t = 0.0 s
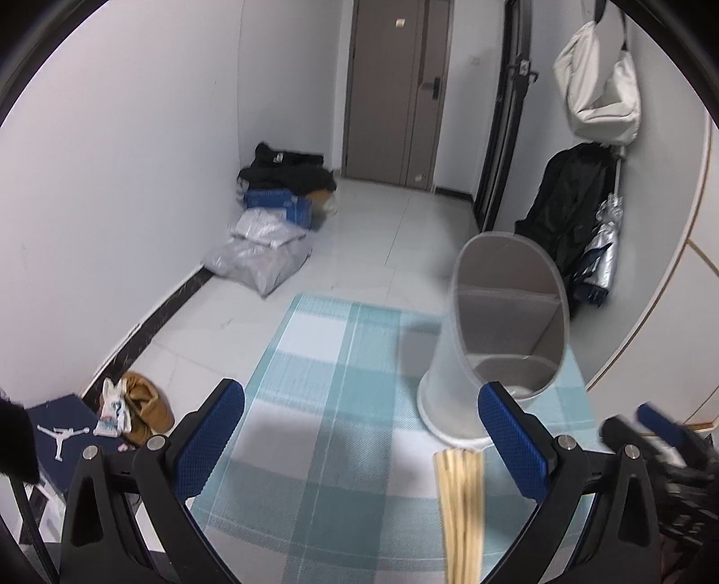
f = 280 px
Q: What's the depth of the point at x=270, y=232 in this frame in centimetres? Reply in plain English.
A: The estimated depth of the point at x=270, y=232 from the camera is 115.5 cm.
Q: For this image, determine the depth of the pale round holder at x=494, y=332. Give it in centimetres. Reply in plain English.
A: The pale round holder at x=494, y=332 has a depth from the camera of 21.8 cm.
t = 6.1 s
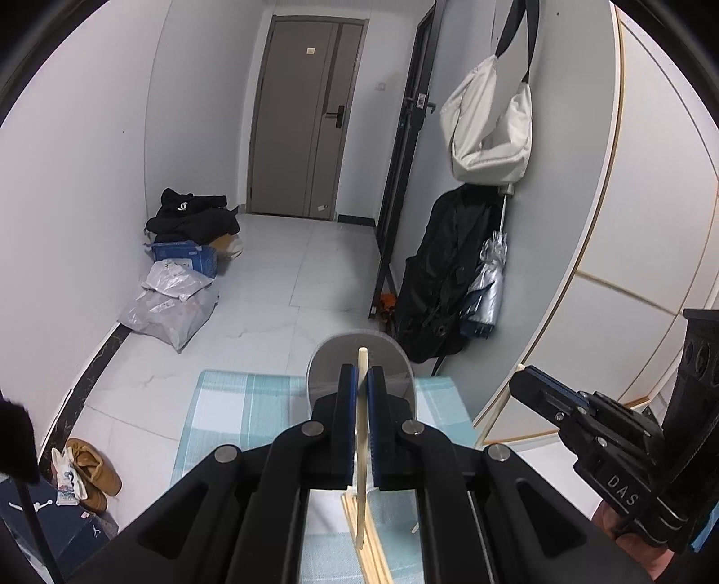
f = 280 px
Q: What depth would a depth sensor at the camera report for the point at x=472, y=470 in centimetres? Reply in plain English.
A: The distance from the camera to the point at x=472, y=470 is 6.4 cm.
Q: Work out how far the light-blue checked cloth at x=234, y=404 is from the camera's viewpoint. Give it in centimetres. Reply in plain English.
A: The camera depth at the light-blue checked cloth at x=234, y=404 is 37.5 cm.
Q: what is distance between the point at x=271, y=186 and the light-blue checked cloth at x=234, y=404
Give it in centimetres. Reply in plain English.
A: A string stretched from the point at x=271, y=186 to the light-blue checked cloth at x=234, y=404 would measure 243.6 cm.
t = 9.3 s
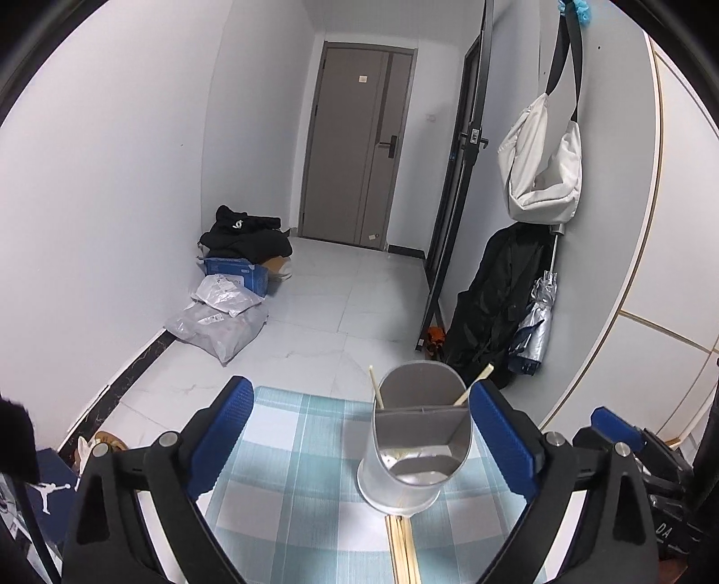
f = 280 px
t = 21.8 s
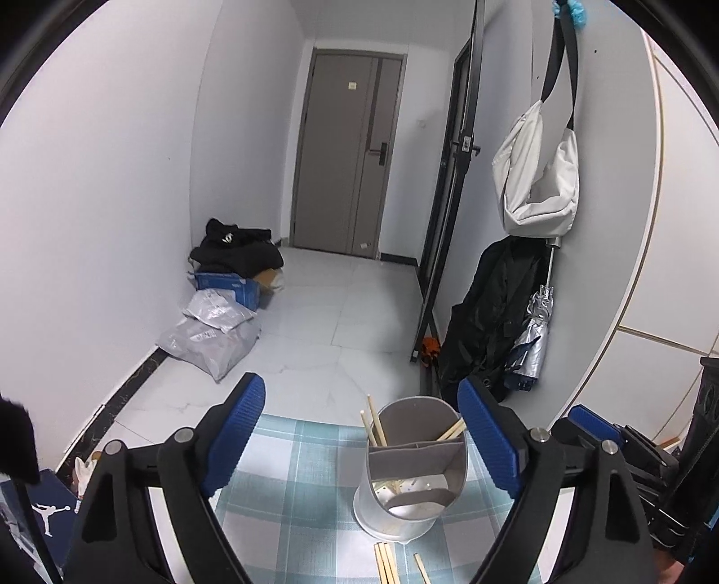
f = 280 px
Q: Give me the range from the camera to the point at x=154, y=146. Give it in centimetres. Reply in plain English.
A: The z-distance from the camera to the point at x=154, y=146 is 70.2 cm.
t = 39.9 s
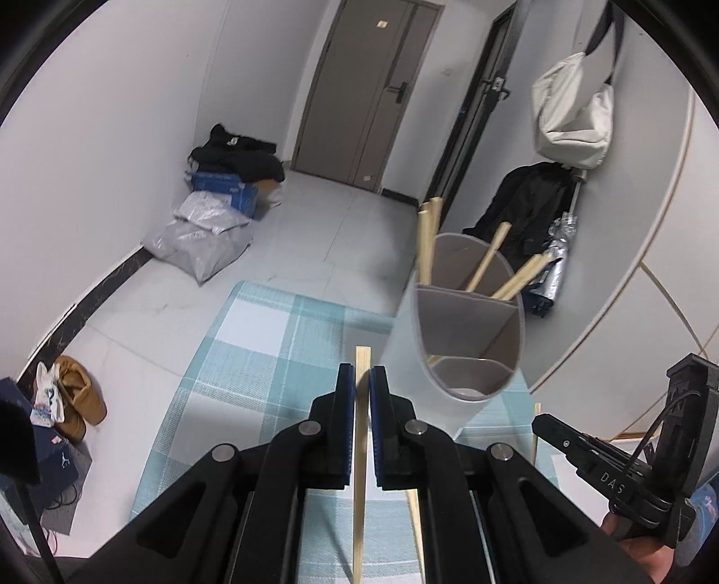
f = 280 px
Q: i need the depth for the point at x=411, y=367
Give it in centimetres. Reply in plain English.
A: From the lens, the point at x=411, y=367 is about 19.7 cm away.
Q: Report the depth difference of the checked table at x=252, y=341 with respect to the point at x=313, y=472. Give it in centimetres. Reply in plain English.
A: The depth gap between the point at x=313, y=472 and the farther checked table at x=252, y=341 is 22.9 cm.
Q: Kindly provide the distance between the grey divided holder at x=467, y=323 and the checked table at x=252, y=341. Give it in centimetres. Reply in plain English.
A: The vector from the grey divided holder at x=467, y=323 to the checked table at x=252, y=341 has a length of 22.6 cm.
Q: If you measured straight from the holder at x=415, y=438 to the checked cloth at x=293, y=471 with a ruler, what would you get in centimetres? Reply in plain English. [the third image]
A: distance from the holder at x=415, y=438 to the checked cloth at x=293, y=471 is roughly 17.4 cm
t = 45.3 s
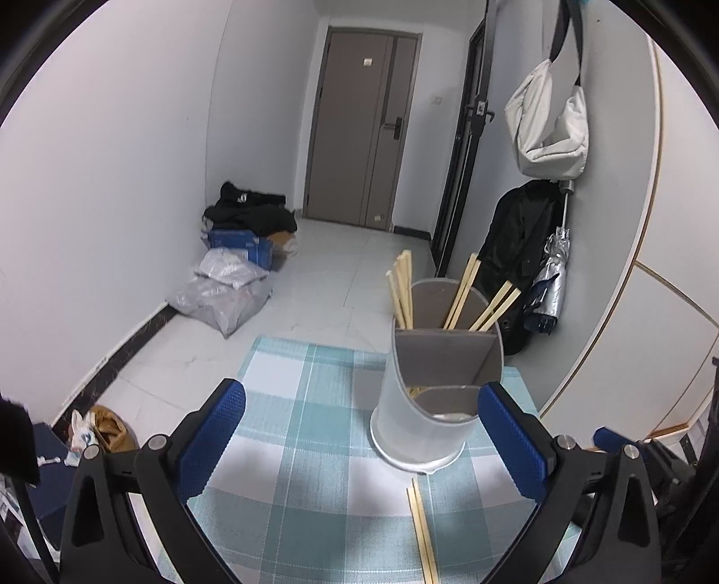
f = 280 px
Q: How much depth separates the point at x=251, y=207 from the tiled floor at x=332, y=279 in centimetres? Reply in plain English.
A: The distance from the camera to the tiled floor at x=332, y=279 minus the distance to the point at x=251, y=207 comes out to 40.9 cm.
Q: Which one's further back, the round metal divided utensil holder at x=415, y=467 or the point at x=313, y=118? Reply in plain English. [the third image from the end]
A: Given the round metal divided utensil holder at x=415, y=467 and the point at x=313, y=118, the farther one from the lens is the point at x=313, y=118.
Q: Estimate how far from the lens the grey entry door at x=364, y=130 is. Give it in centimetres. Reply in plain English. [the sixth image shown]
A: The grey entry door at x=364, y=130 is at a depth of 213.5 cm.
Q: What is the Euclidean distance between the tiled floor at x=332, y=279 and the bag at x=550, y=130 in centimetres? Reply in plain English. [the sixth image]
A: Straight-line distance, the tiled floor at x=332, y=279 to the bag at x=550, y=130: 133.6 cm.
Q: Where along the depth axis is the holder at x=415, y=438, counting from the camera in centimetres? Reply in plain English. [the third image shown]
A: Looking through the camera, the holder at x=415, y=438 is about 29.3 cm away.
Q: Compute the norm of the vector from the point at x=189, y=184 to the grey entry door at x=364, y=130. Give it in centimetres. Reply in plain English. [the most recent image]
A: Taking depth into account, the point at x=189, y=184 and the grey entry door at x=364, y=130 are 175.2 cm apart.
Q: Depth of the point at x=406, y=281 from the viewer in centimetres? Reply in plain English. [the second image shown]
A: In camera coordinates, the point at x=406, y=281 has a depth of 71.3 cm.
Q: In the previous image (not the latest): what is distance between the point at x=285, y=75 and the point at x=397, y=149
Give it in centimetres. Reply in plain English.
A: The estimated distance from the point at x=397, y=149 to the point at x=285, y=75 is 117.6 cm.
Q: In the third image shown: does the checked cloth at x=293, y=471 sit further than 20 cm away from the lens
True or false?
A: true
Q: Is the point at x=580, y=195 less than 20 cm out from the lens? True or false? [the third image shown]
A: false
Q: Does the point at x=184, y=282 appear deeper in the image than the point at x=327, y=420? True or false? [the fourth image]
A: true
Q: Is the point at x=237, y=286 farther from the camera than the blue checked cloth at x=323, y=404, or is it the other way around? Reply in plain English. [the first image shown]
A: Of the point at x=237, y=286 and the blue checked cloth at x=323, y=404, the more distant from the viewpoint is the point at x=237, y=286.
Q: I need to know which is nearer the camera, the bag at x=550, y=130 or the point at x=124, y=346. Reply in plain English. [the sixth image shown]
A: Of the bag at x=550, y=130 and the point at x=124, y=346, the camera is closer to the bag at x=550, y=130.
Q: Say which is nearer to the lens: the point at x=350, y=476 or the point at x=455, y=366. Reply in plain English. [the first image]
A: Of the point at x=350, y=476 and the point at x=455, y=366, the one in front from the camera's view is the point at x=455, y=366.
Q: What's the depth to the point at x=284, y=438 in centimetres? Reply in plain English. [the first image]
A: The depth of the point at x=284, y=438 is 24.0 cm.
